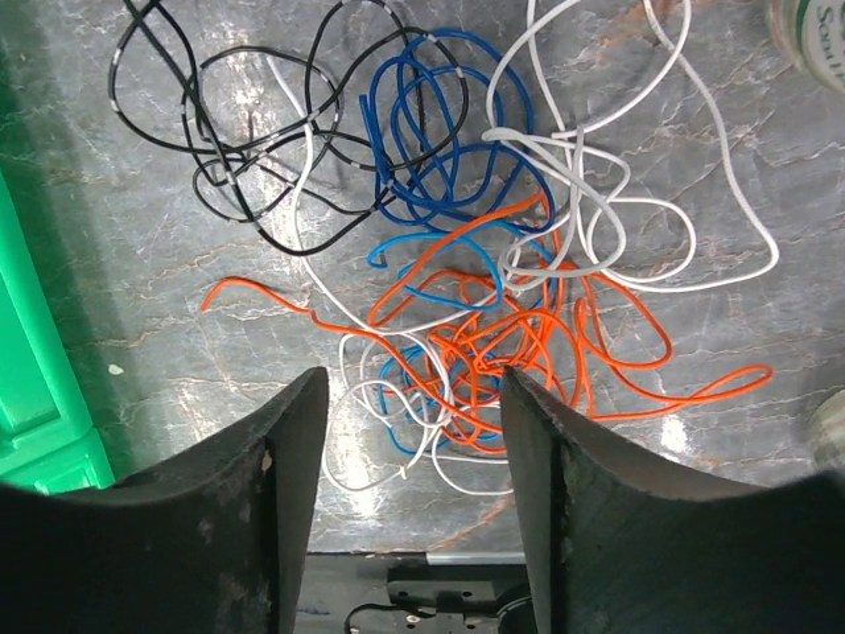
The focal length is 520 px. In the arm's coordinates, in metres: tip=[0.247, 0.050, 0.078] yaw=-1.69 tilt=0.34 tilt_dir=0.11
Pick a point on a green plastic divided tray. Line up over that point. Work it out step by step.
Green plastic divided tray: pixel (50, 448)
Spot straight below the gripper: (425, 280)
Error right in the picture ~ -0.157 m
Error up in the picture ~ -0.066 m
Picture right, in the arm's axes = (cos(yaw), sin(yaw)) = (cos(-1.69), sin(-1.69)) = (-0.119, -0.993)
Picture up, in the arm's axes = (-sin(yaw), cos(yaw)) = (0.993, -0.119)
Move = error right * picture right + error up * picture up = -0.157 * (-0.119, -0.993) + (-0.066) * (0.993, -0.119) = (-0.047, 0.164) m
Goal = tip + move = (0.247, 0.050) + (-0.047, 0.164) = (0.200, 0.214) m
Length of the move = sqrt((-0.047)**2 + 0.164**2) = 0.171 m
Lined up before the move (within 0.02 m)? 0.171 >= 0.02, so no
